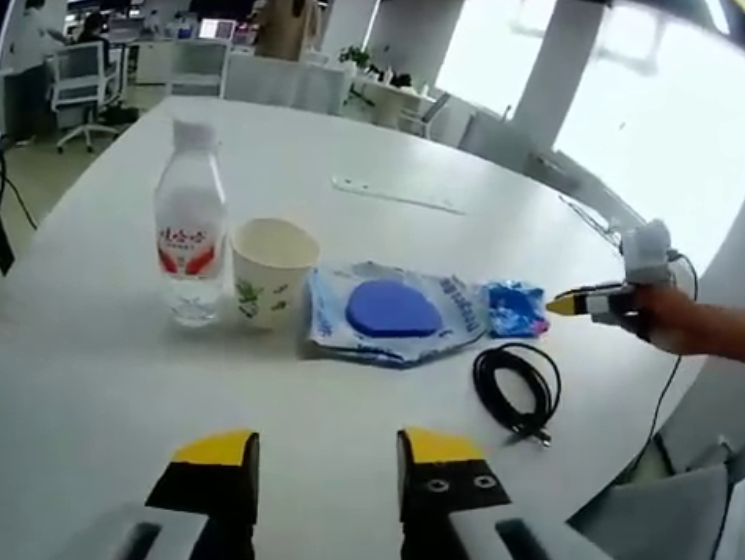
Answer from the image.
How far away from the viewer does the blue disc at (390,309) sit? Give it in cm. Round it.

Its depth is about 35 cm.

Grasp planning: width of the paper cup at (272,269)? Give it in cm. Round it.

6 cm wide.

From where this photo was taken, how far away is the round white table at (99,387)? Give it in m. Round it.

I'd say 0.21 m.

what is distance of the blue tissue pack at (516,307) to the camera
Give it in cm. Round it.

The camera is 42 cm from the blue tissue pack at (516,307).

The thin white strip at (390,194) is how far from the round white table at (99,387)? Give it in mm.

That's roughly 568 mm.

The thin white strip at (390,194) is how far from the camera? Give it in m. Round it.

About 0.61 m from the camera.

